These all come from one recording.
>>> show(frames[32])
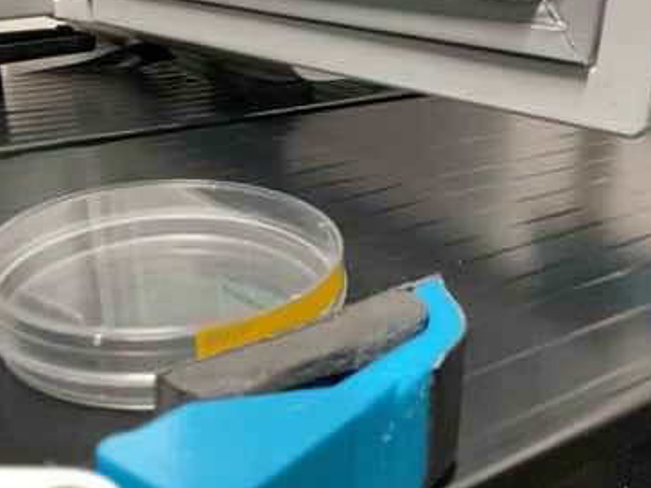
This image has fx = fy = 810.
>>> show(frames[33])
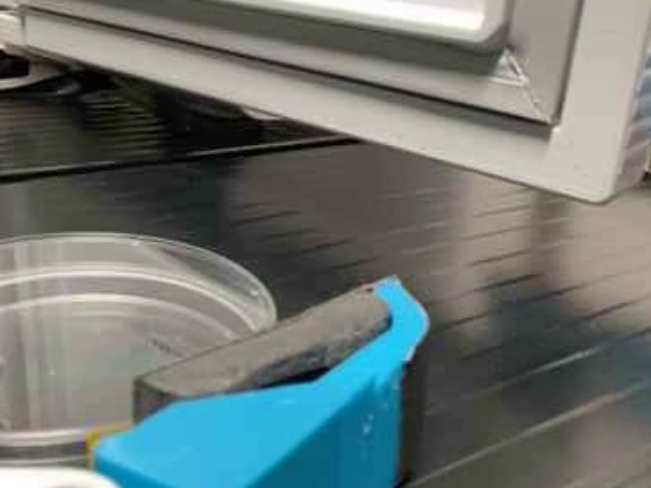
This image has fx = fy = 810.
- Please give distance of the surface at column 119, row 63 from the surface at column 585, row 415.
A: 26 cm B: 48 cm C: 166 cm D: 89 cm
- A
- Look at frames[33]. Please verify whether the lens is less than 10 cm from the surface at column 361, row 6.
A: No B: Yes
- A
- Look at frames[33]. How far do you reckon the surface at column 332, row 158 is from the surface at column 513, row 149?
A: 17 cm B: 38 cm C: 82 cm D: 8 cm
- A
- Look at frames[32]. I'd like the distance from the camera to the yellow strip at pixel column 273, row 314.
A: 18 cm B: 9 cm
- A
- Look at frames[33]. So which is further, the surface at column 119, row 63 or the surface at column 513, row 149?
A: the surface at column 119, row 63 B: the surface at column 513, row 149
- A
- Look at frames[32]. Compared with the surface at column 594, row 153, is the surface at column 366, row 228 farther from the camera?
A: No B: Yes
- A
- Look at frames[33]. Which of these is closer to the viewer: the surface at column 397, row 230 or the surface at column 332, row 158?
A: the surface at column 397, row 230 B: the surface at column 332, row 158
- A
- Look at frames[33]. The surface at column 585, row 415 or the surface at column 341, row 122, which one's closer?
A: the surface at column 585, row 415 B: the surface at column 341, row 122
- A
